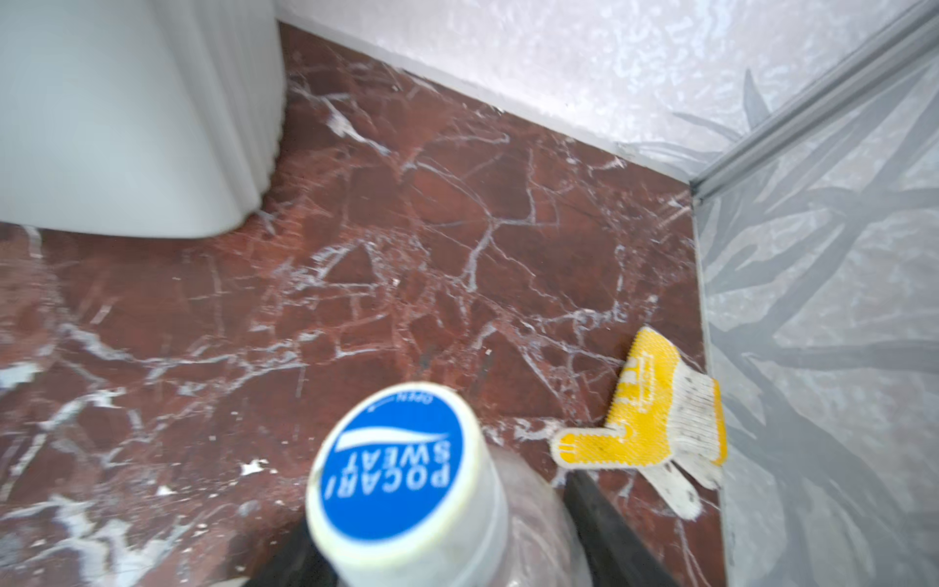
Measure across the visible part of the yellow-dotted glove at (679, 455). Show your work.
Physical span ~ 12.0 cm
Edges: (613, 402), (717, 486)
Span in the image = sqrt((717 - 613)**2 + (486 - 402)**2) = 134 px
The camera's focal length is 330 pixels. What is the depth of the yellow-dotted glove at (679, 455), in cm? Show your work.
Depth = focal length * physical span / span in the image = 330 * 12.0 / 134 = 29.6 cm
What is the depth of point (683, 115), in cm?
41.2
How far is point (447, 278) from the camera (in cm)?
31.1
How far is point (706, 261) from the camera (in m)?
0.464
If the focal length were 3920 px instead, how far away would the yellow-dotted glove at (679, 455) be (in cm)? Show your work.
Depth = focal length * physical span / span in the image = 3920 * 12.0 / 134 = 351.0 cm
